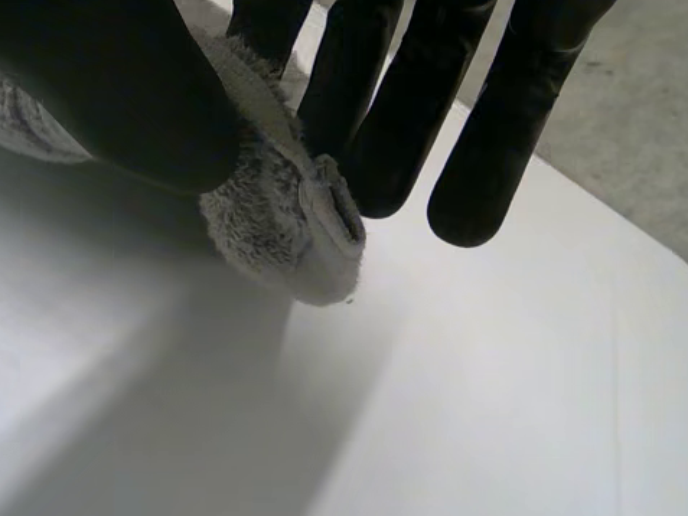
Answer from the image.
Input: what depth is the point at (429,290) at
(in centimetres) Number only.
Output: 34.0
Input: What depth does the camera see the point at (257,451) at, in centimetres? Number only.
Output: 20.8
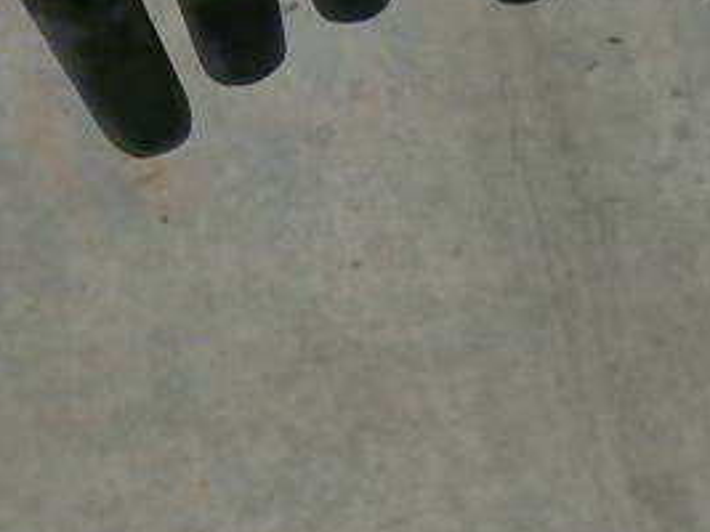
Input: what depth is the point at (639,320) at
(in centimetres) Number only.
Output: 71.5
Input: What depth does the camera see the point at (22,25) at, in centimetres? Number only.
Output: 70.5
